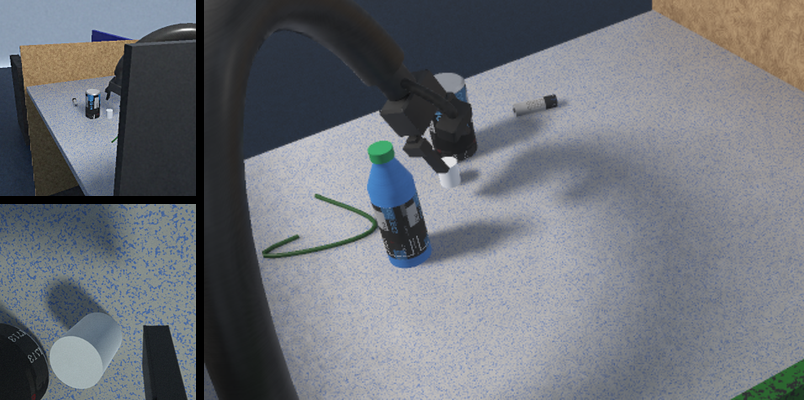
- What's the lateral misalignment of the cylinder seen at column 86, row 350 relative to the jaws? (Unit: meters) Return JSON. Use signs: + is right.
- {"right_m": 0.006}
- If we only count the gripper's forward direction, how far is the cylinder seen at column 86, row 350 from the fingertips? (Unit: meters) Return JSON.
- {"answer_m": 0.024}
